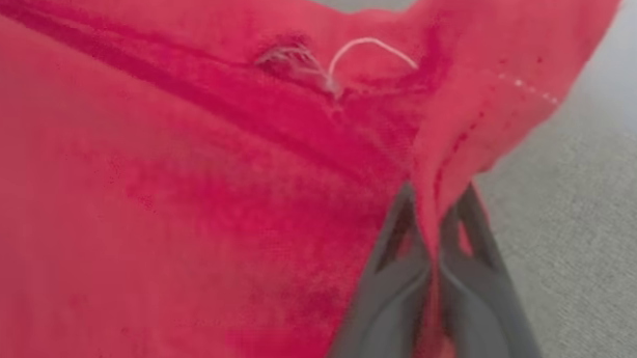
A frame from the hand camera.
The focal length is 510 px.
**Estimate depth: the spot at pixel (515,201). Report lengths in inches. A rough figure will do. Leave out the unit.**
10

**distance from camera to the spot at pixel (539,257) in inches? A rough figure will do. Leave out the unit.**
10

**What is the distance between the camera and the spot at pixel (634,257) in inches? A rough figure will do. Leave out the unit.**
10

**What's the distance to the spot at pixel (616,239) from the camera position in inches? A rough figure will do. Leave out the unit.**
10

**What's the depth of the spot at pixel (610,157) in this frame in inches? A rough figure will do. Leave out the unit.**
10

